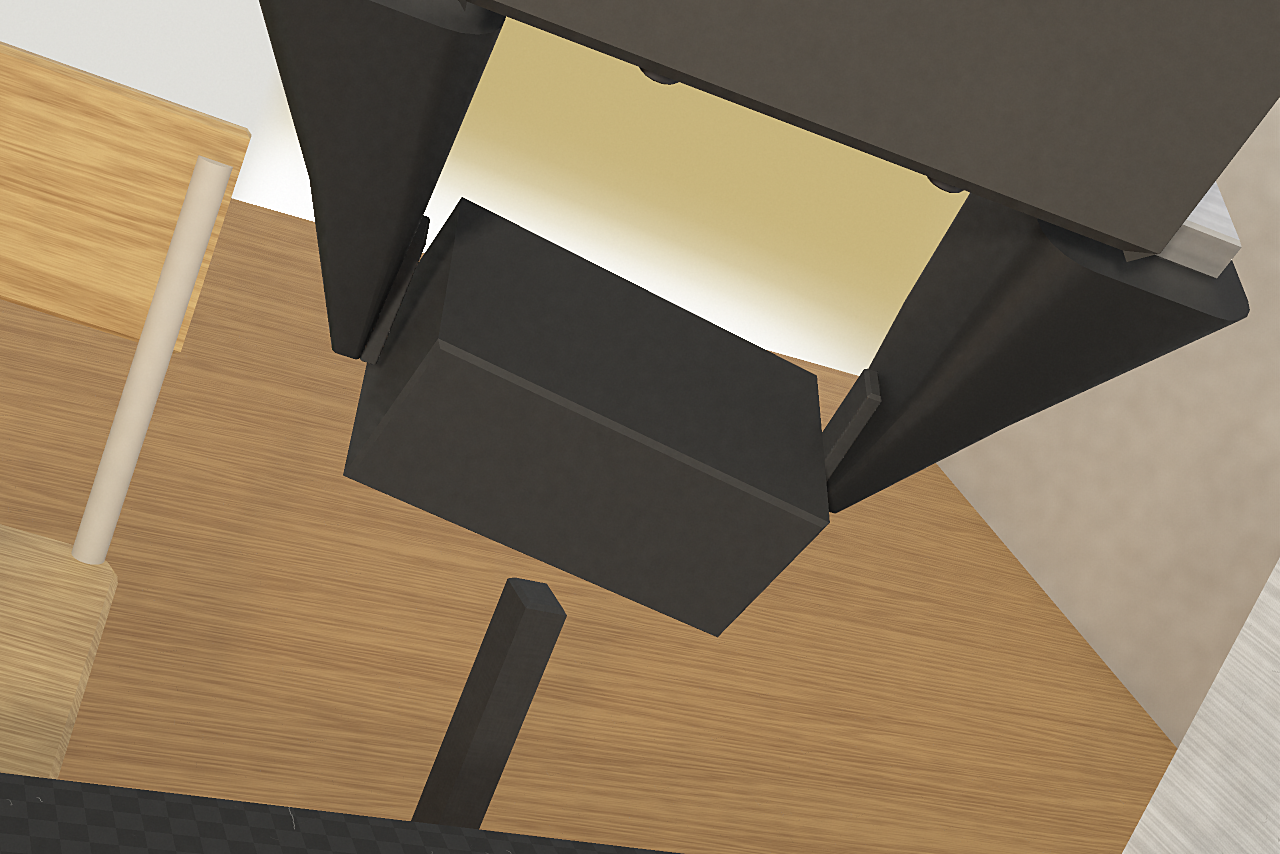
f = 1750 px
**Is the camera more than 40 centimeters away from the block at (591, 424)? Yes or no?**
No.

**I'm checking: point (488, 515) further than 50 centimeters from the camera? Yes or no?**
No.

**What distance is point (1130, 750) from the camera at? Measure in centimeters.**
It's roughly 341.4 centimeters from the lens.

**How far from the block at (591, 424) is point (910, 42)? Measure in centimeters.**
Just about 6.7 centimeters.

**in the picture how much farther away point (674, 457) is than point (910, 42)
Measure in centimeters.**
My estimate is 4.8 centimeters.

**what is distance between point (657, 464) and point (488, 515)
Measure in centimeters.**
They're about 2.4 centimeters apart.

